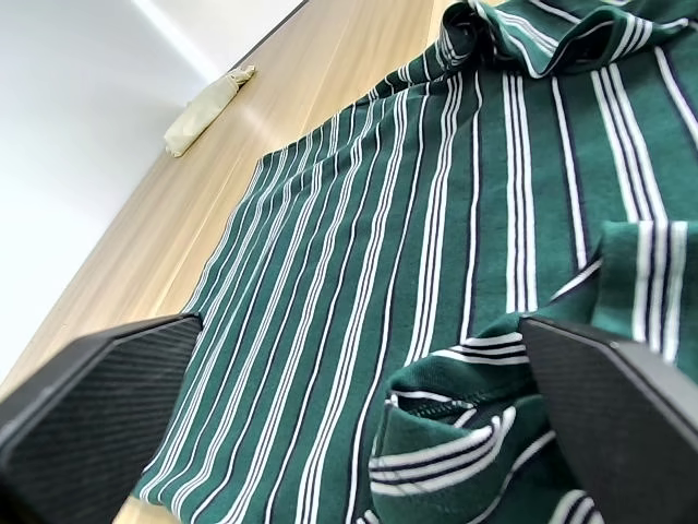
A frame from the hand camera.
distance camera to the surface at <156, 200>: 55.4 cm
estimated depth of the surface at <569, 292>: 11.1 cm
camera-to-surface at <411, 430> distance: 9.5 cm
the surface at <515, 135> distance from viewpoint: 16.4 cm
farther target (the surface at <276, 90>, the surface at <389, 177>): the surface at <276, 90>
